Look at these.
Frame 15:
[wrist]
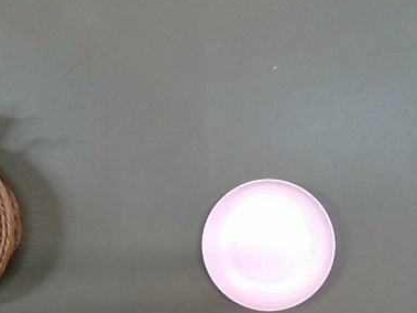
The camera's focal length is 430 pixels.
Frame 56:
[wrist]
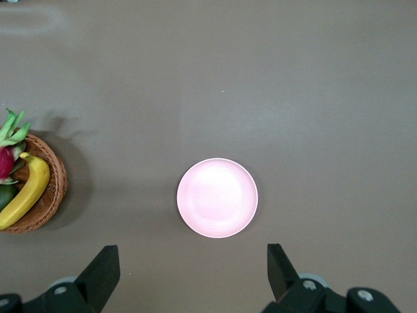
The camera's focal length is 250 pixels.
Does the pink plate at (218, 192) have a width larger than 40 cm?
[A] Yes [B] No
B
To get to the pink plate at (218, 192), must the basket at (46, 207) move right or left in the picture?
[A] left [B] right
B
